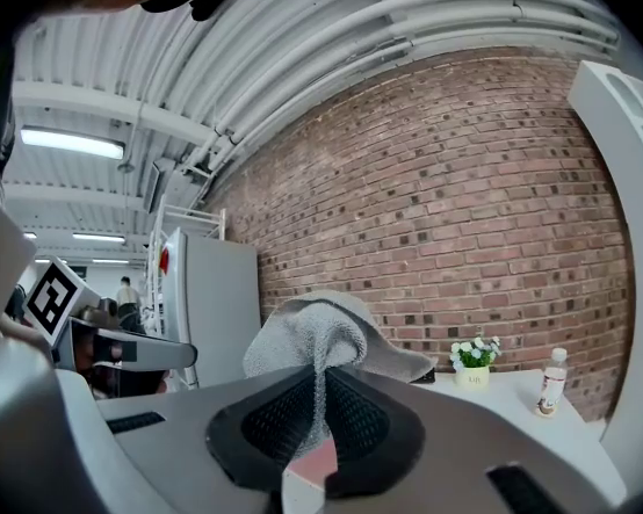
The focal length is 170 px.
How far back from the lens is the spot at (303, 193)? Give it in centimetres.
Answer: 113.2 cm
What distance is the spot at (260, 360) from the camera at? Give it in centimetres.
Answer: 11.3 cm
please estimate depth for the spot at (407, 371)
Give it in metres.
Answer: 0.117 m
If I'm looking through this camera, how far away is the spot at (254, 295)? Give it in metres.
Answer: 1.150 m
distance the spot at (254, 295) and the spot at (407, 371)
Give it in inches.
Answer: 46.3 in
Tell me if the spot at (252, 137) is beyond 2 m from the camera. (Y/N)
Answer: N
